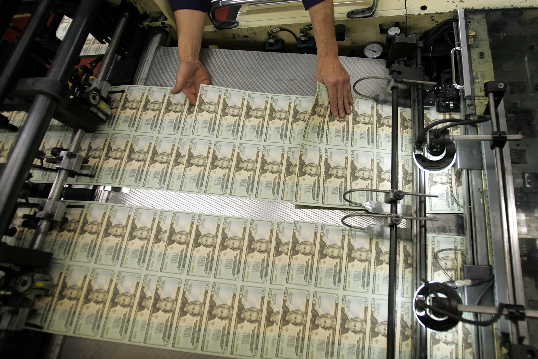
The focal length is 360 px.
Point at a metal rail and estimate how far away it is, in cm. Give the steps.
Pixel: (55, 193)
Edge pixels: (35, 248), (79, 129)
Apparent size = sqrt((79 - 35)^2 + (248 - 129)^2) = 127 px
Real size ≈ 37.4 cm
Depth = focal length * real size / apparent size = 360 * 37.4 / 127 = 106.0 cm
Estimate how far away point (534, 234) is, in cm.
87.1
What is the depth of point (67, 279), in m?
0.989
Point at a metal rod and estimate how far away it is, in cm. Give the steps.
Pixel: (503, 214)
Edge pixels: (492, 94), (516, 342)
Apparent size = sqrt((516 - 492)^2 + (342 - 94)^2) = 249 px
Real size ≈ 56.3 cm
Depth = focal length * real size / apparent size = 360 * 56.3 / 249 = 81.4 cm
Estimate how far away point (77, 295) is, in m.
0.971
